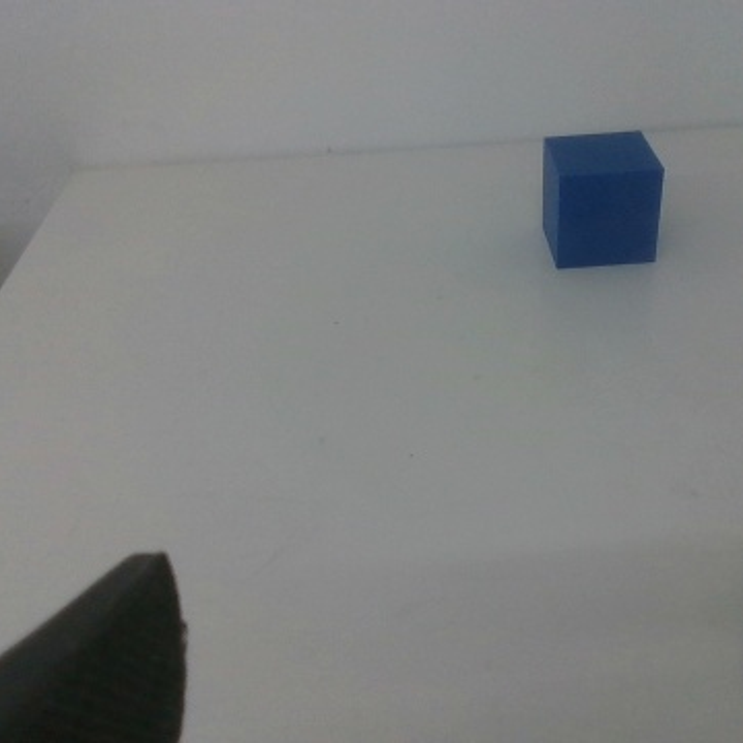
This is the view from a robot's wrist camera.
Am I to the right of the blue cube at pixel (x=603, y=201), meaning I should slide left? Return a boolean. false
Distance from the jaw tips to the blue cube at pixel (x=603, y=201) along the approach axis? Close to 13.5 inches.
